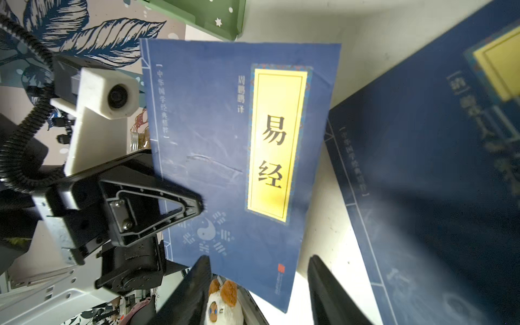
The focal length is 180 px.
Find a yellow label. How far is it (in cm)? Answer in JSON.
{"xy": [279, 91], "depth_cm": 10.5}
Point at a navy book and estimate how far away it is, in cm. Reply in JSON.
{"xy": [239, 99], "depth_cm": 11.5}
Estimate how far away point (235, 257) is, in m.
0.161
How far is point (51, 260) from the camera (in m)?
0.510
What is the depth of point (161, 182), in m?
0.154
